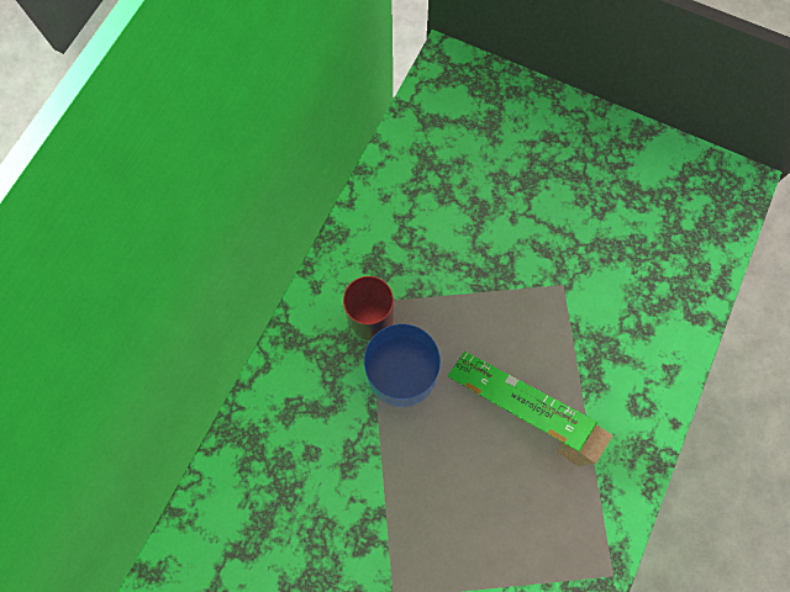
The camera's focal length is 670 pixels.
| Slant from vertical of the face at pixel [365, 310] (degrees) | 90 |
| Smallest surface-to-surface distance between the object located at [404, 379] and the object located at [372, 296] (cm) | 0.7 |
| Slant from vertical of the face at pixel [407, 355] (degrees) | 90 |
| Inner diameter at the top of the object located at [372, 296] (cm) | 7.0 |
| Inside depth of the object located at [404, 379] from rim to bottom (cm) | 8.4 |
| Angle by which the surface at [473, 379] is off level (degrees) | 27 |
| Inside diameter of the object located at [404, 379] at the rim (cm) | 10.9 |
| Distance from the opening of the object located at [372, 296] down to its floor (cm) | 10.9 |
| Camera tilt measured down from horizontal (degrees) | 74 |
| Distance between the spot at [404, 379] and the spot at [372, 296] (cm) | 14.2 |
